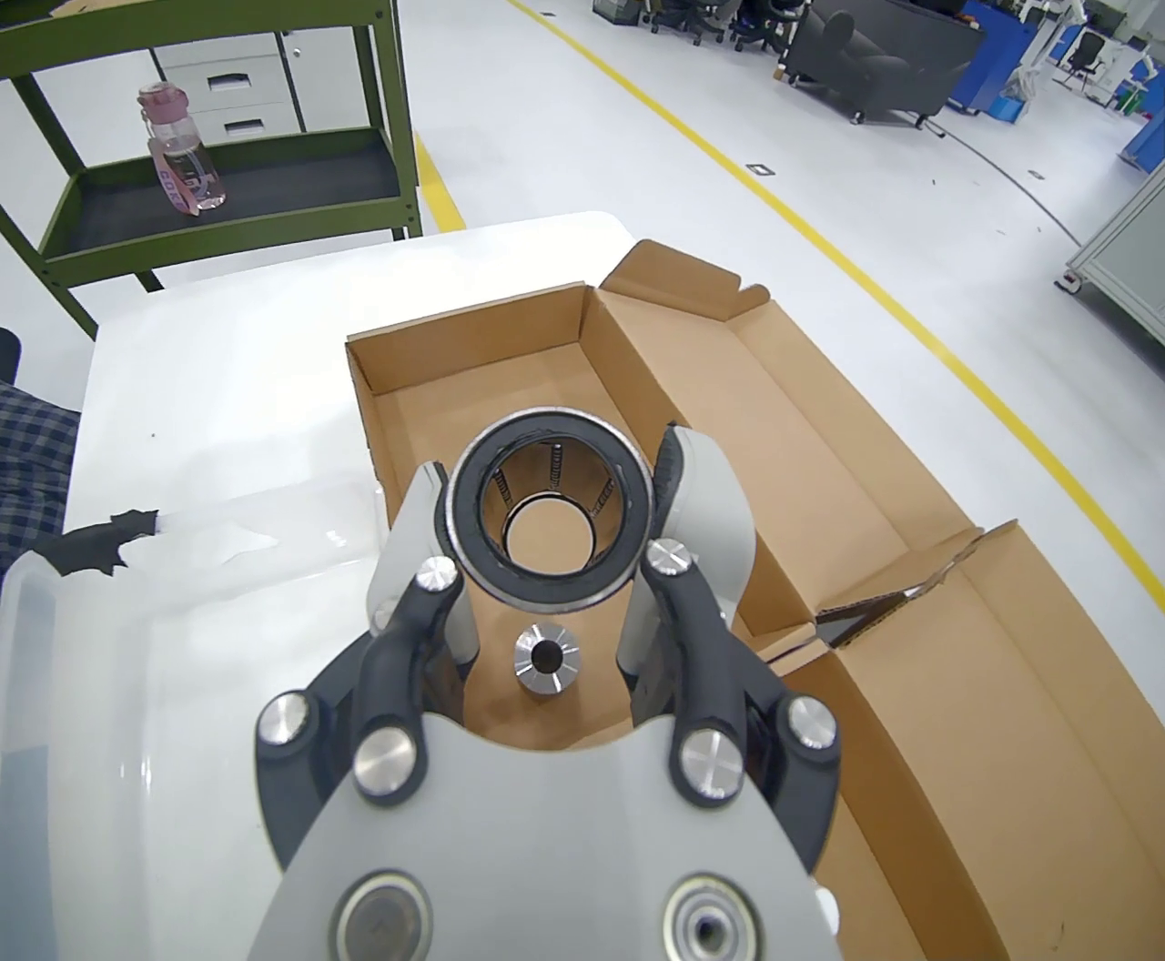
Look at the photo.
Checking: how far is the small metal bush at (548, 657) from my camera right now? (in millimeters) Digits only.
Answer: 242
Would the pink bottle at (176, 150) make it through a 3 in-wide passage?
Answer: No
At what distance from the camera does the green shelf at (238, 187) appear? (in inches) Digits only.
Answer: 34.5
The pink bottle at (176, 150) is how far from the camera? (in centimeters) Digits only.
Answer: 75.9
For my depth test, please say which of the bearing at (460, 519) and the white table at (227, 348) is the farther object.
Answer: white table
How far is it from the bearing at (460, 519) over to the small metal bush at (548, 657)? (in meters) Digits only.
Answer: 0.169
